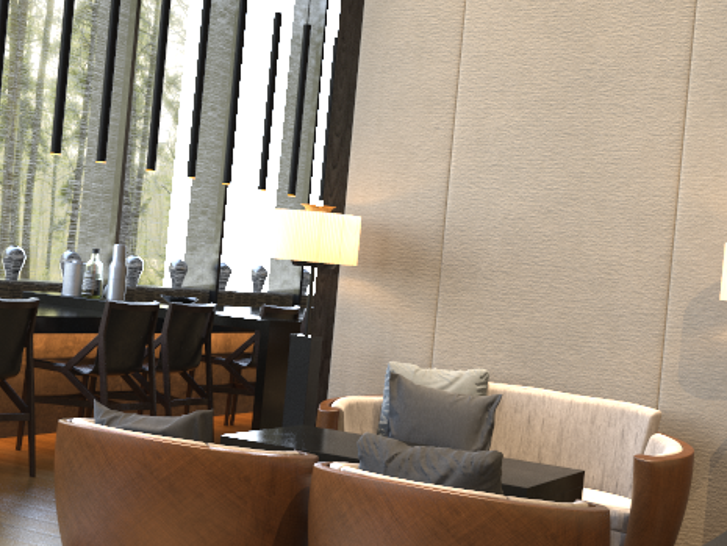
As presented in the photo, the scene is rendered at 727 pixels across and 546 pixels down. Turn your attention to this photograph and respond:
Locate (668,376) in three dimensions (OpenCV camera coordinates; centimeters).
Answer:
(118, 40, 554)

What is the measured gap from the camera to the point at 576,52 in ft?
18.8

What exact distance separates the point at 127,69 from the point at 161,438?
270 inches

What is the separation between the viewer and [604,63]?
224 inches

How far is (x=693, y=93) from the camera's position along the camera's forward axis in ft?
18.2

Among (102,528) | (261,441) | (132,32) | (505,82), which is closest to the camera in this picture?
(102,528)

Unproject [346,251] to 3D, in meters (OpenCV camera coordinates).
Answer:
(-0.07, -0.09, 5.76)

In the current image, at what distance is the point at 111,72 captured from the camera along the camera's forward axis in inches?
316

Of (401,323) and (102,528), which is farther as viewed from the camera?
(401,323)

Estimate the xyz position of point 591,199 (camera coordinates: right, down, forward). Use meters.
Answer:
(0.91, -0.30, 5.69)

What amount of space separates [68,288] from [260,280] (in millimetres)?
4133

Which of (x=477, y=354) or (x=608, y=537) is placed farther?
(x=477, y=354)

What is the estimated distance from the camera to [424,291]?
5986mm

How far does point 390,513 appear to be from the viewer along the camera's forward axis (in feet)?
11.1

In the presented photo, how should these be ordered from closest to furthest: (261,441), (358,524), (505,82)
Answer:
(358,524)
(261,441)
(505,82)

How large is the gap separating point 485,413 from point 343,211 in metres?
1.27

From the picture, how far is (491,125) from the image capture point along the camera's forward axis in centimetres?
588

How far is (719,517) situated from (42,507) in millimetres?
2679

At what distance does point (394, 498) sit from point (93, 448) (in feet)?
2.99

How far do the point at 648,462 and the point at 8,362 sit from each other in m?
2.96

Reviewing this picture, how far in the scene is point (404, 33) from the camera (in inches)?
239

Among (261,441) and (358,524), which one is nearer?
(358,524)

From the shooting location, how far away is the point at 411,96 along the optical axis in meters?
6.04
